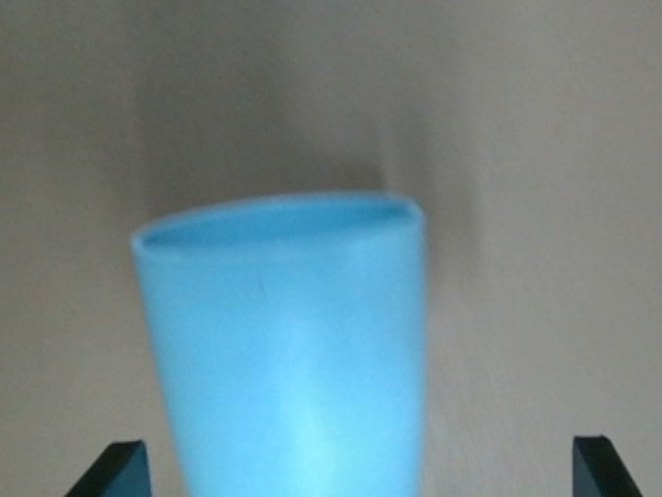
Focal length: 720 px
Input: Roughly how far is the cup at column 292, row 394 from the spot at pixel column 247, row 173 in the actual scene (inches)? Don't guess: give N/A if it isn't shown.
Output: 3.4 inches.
